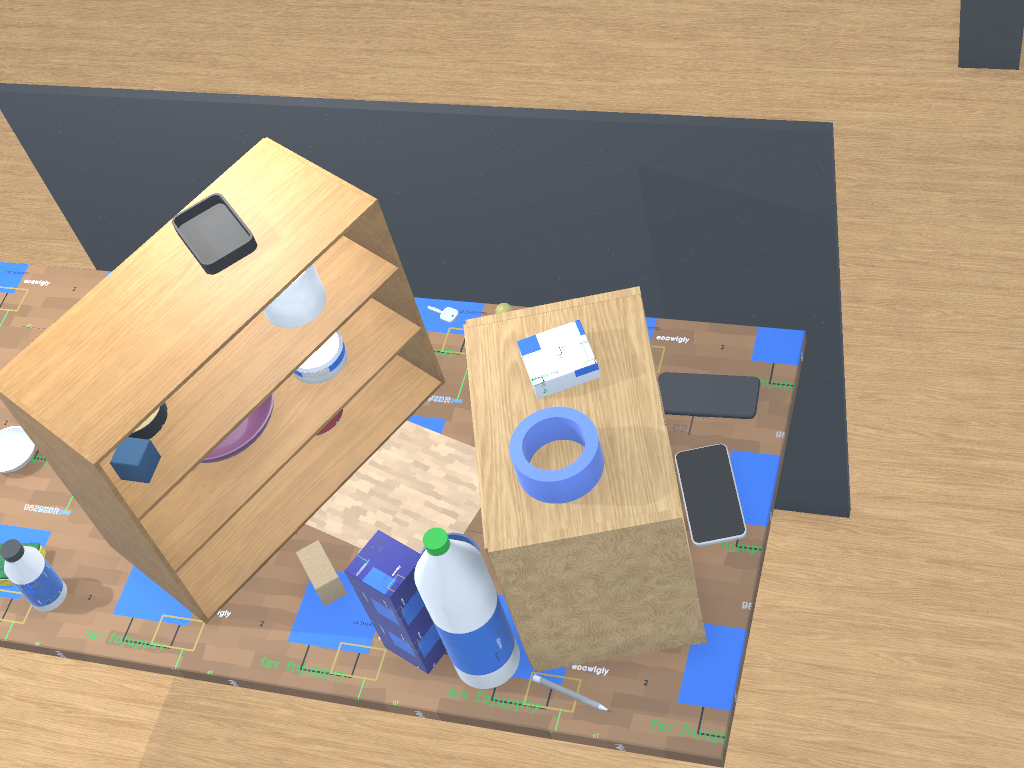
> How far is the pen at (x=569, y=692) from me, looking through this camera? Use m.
Roughly 2.11 metres.
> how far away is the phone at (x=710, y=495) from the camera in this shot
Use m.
It's roughly 2.25 metres from the lens.
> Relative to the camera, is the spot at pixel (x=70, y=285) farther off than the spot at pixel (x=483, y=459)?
Yes
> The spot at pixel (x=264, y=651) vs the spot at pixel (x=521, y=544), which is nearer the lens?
That would be the spot at pixel (x=521, y=544).
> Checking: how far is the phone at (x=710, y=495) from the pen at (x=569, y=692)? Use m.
~0.34 metres
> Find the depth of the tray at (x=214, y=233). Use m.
I'd say 2.16 metres.
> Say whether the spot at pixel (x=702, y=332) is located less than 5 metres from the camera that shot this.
Yes
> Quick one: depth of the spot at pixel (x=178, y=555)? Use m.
2.20 metres, roughly.
